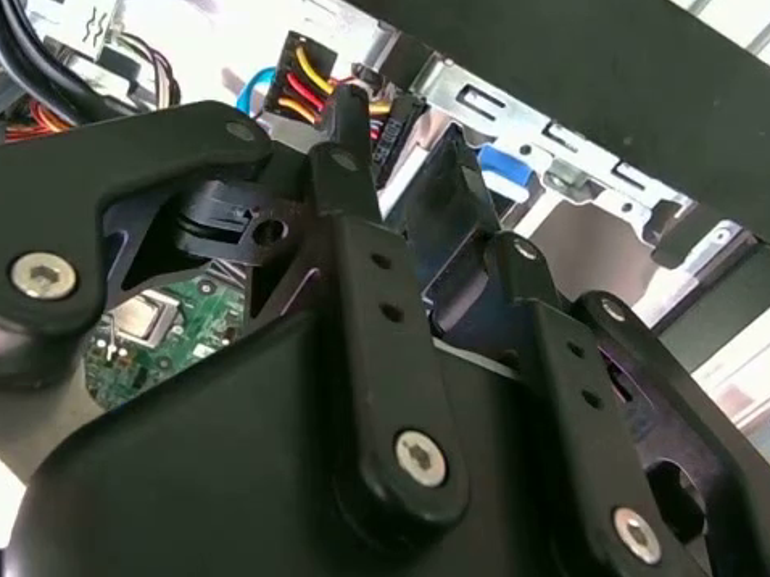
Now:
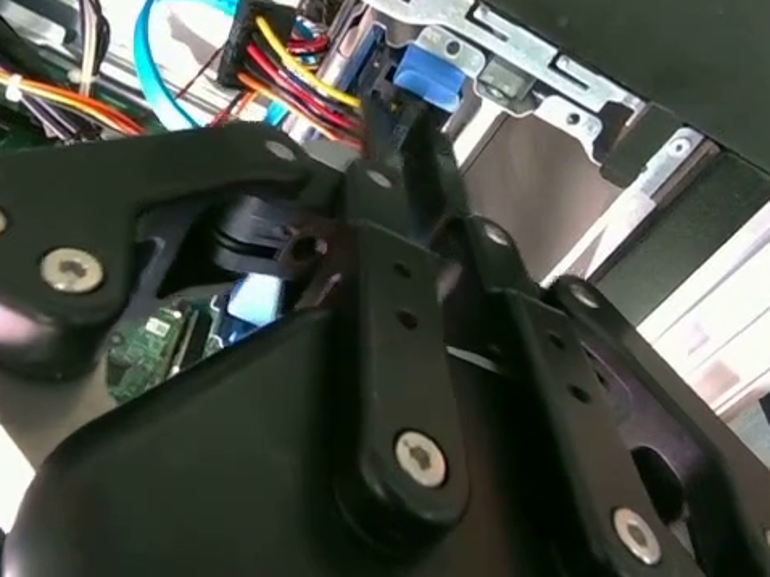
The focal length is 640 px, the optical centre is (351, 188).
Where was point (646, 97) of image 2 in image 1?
[695, 198]
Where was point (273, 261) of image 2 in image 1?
moved
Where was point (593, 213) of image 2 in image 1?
[644, 287]
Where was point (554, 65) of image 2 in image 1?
[616, 170]
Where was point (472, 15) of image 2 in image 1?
[548, 131]
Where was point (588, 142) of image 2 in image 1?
[639, 226]
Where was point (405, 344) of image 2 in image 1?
on the gripper
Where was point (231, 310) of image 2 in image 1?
hidden
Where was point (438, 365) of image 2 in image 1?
on the gripper
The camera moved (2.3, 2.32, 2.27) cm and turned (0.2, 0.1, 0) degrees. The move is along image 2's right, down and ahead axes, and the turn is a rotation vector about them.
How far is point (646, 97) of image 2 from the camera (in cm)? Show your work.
Match in image 1: (695, 198)
Lens distortion: small
Corrected for the turn = (695, 198) rotated by (-0.2, -0.1, 0) degrees = (694, 200)
Parallax in y = 200 - 97 = 103 px
Pixels from centre = 200 - 188 = 12 px
Depth = (focal length * move down - pixels from centre * move ahead) / parallax = (640 * 2.32 - 12 * 2.27) / 103 = (1484.8 - 27.24) / 103 = 1457.56 / 103 = 14.2 cm
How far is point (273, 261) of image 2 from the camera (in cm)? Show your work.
Match in image 1: it moved, so can't triangulate
Depth: about 11.1 cm
